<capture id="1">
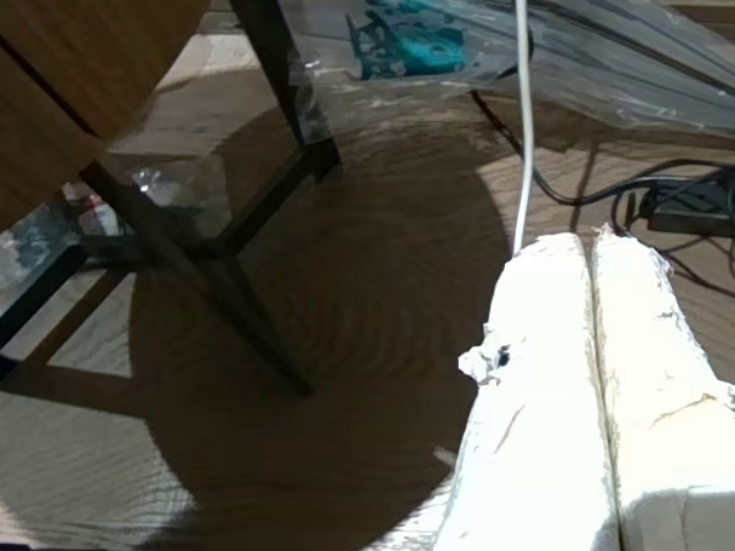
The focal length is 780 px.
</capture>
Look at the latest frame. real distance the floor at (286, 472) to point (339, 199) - 8in.
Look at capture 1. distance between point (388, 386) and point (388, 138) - 8in.
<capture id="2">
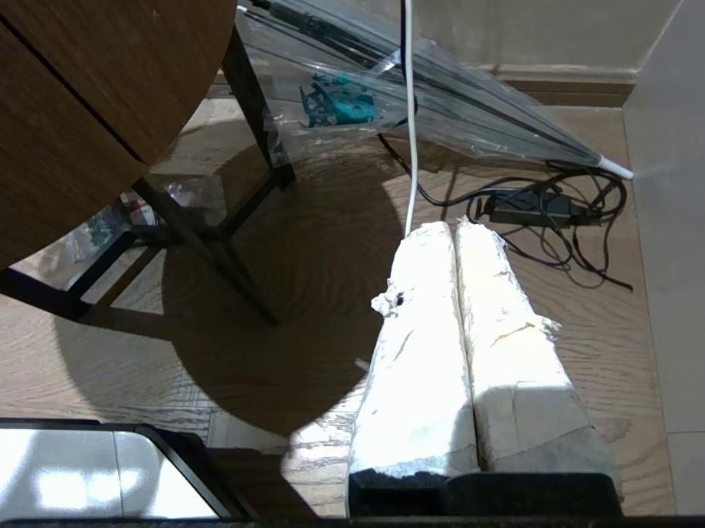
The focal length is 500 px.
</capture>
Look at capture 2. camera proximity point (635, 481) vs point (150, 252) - Point (635, 481).
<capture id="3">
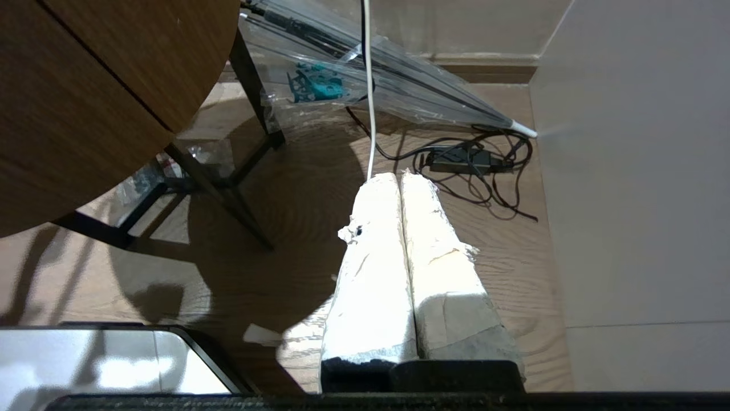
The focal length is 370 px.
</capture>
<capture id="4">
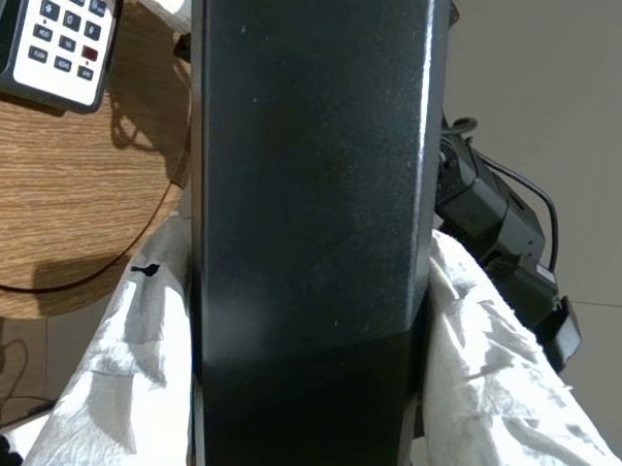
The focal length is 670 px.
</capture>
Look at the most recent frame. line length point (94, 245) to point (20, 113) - 4in.
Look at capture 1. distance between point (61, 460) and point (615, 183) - 17in.
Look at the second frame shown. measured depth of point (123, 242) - 23in.
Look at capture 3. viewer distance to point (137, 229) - 22in.
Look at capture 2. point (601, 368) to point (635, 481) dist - 4in.
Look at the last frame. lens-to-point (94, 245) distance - 18in.
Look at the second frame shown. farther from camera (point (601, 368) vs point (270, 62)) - Point (270, 62).
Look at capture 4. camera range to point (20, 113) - 16in.
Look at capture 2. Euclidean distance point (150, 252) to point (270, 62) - 10in.
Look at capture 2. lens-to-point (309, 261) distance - 23in.
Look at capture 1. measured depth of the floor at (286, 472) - 21in.
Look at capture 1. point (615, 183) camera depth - 22in.
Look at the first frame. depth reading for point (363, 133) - 25in.
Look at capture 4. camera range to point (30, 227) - 16in.
